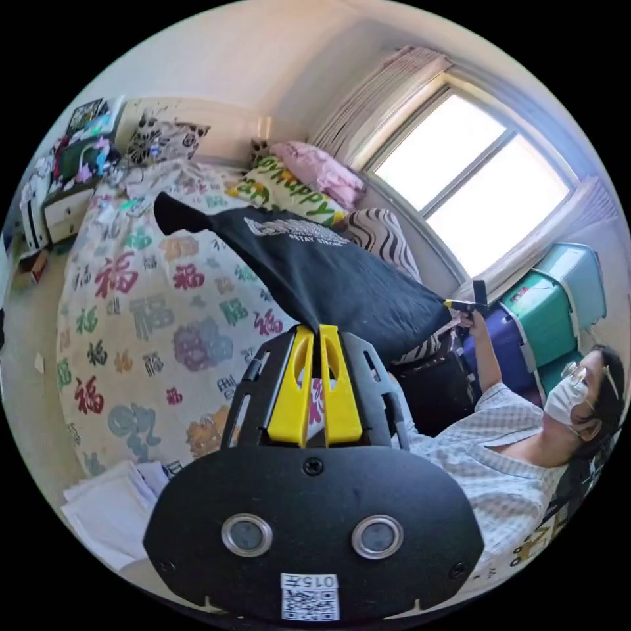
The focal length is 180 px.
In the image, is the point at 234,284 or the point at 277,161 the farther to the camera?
the point at 277,161

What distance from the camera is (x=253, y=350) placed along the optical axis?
0.736 metres

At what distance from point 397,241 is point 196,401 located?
159.6 cm

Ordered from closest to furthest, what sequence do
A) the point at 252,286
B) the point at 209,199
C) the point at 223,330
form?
1. the point at 223,330
2. the point at 252,286
3. the point at 209,199

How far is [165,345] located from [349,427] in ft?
2.449

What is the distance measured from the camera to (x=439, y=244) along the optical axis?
151.7 cm

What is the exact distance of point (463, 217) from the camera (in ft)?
4.420

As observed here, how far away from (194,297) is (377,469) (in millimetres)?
873

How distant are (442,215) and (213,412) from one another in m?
2.409

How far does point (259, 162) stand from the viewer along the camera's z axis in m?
1.519

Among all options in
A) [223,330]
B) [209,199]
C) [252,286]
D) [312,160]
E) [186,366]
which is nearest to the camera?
[186,366]

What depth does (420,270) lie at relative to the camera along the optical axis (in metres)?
1.567

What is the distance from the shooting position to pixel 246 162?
1.643 metres

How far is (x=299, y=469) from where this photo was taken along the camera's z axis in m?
0.045

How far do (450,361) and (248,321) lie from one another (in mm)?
1155

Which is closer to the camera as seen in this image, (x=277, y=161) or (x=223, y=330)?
(x=223, y=330)

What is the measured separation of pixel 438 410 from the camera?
1.021 meters

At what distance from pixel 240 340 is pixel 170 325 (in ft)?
0.980

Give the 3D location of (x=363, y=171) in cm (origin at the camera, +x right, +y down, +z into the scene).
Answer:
(56.8, -185.6, 179.4)

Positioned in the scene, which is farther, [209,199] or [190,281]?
[209,199]

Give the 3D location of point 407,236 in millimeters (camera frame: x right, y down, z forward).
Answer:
(864, -821, 1554)

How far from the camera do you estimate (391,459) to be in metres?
0.046

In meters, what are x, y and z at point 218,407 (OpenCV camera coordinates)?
(-0.351, 0.303, 0.555)
